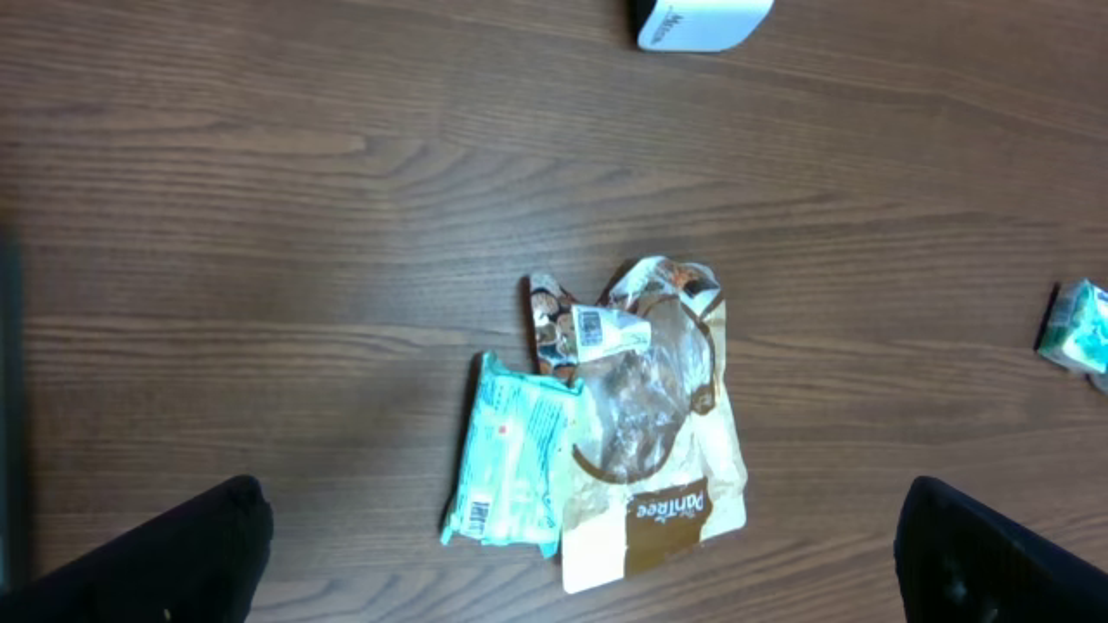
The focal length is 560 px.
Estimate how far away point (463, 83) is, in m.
0.38
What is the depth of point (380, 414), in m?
0.36
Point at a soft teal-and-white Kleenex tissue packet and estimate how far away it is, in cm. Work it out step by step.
Location: (513, 481)
Edges: (499, 544), (537, 375)
Size in pixels = √((537 - 499)² + (544 - 375)²) = 173 px
True size ≈ 11.3 cm
Depth = focal length × true size / size in pixels = 560 × 11.3 / 173 = 36.6 cm
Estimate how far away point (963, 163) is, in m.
0.50
